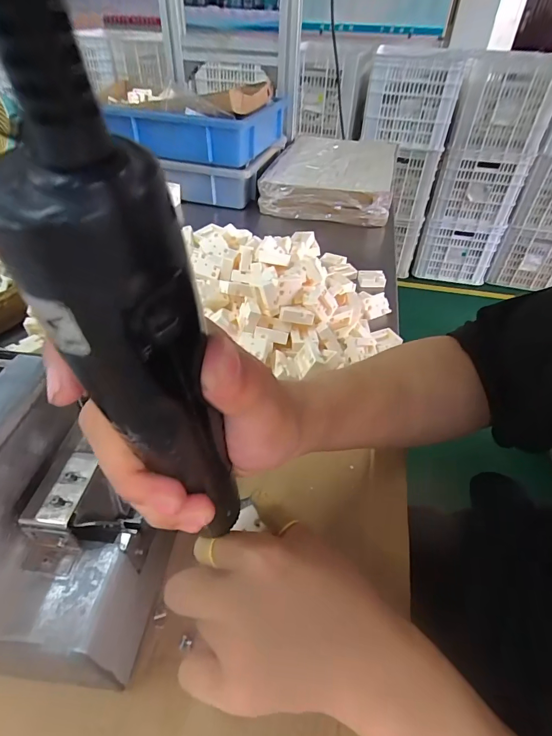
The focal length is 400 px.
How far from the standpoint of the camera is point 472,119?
5.221 ft

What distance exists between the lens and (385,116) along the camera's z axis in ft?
5.567

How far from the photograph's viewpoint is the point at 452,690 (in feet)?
0.619

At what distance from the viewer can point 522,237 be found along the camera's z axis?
1898 millimetres

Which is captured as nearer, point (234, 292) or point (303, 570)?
point (303, 570)

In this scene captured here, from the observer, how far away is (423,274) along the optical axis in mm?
2072

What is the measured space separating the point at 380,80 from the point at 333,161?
1.092m

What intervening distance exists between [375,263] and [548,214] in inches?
59.94

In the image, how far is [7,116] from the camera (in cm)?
83.0

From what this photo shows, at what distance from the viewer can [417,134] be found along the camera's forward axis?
1.661 m

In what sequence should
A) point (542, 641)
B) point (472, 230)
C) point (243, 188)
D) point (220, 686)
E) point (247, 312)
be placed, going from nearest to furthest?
point (220, 686)
point (542, 641)
point (247, 312)
point (243, 188)
point (472, 230)

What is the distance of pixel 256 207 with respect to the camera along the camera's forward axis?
30.84 inches

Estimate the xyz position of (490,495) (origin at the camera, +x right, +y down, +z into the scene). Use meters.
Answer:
(0.244, 0.145, 0.451)

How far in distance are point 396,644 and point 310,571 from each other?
0.052 metres

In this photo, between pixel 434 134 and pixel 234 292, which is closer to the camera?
pixel 234 292

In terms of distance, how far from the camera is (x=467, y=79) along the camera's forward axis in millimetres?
1471

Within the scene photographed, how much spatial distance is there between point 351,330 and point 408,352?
5.43 inches

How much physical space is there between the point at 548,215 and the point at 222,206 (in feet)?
5.646

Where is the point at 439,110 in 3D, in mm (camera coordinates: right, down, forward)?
(647, -1018, 1568)

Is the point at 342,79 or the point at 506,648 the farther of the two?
the point at 342,79

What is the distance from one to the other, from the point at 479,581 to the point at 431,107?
1.783 metres

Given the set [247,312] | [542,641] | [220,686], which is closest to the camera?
[220,686]

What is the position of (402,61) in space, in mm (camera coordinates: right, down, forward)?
(467, -1134, 1466)
